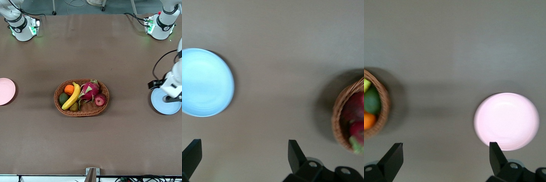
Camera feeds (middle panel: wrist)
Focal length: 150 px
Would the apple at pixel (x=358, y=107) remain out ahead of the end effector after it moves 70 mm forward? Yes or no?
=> yes
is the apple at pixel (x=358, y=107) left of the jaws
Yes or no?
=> no
